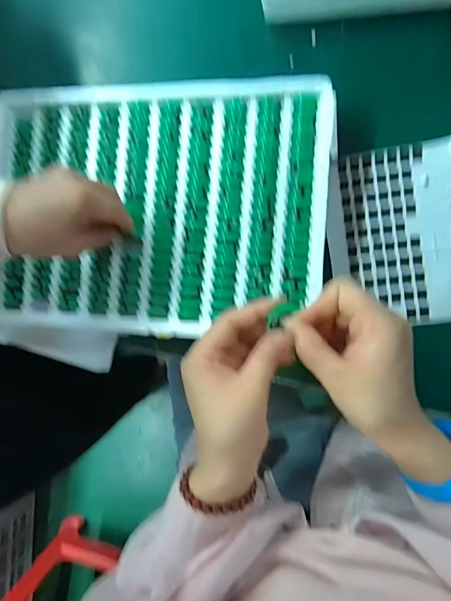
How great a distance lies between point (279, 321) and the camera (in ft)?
0.99

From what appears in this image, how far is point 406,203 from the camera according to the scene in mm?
391

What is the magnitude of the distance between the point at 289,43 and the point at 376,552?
485 mm

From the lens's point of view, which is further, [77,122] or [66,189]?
[77,122]

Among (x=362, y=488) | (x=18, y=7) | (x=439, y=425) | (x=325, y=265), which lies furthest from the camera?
(x=18, y=7)

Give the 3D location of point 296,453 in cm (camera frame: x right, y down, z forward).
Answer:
(7.5, 16.3, 40.7)

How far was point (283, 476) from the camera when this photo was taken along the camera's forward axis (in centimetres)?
38.7

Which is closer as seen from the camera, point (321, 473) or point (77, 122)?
point (321, 473)

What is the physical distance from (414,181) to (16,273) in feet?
1.42

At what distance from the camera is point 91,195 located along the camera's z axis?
1.066 ft

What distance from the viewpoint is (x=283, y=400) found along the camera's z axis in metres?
0.46

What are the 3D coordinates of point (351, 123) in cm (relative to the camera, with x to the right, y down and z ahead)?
(13.2, -18.5, 41.3)

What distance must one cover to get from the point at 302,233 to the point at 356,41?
214 mm

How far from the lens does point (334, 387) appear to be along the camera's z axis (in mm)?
275

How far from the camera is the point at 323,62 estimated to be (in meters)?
0.42

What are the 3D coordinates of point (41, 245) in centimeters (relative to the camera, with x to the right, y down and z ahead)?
(-15.3, -4.6, 32.4)

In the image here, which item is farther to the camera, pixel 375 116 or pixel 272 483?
pixel 375 116

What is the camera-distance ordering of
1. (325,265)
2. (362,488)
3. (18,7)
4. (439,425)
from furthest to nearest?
(18,7)
(325,265)
(362,488)
(439,425)

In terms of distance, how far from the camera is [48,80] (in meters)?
0.50

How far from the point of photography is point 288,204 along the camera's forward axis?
0.38m

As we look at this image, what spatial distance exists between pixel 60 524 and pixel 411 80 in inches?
59.60

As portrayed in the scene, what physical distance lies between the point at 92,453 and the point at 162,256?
43.18 inches

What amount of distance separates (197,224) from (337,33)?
0.25 meters
